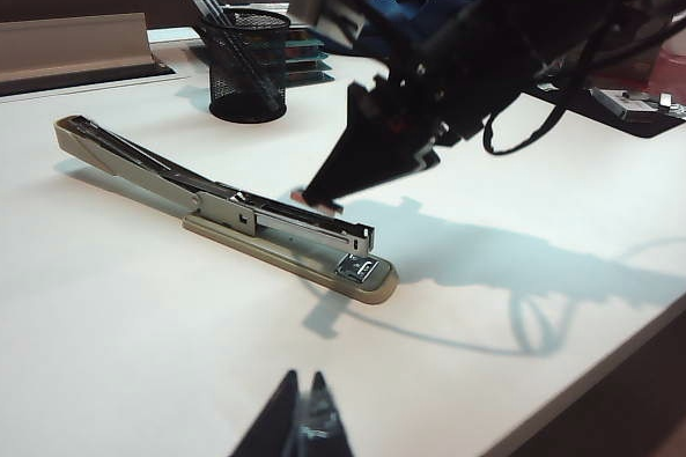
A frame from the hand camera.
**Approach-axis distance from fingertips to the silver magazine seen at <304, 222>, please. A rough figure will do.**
22 centimetres along the approach axis.

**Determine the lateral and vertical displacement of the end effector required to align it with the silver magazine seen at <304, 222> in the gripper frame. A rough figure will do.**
Go 3 centimetres left and 11 centimetres down.

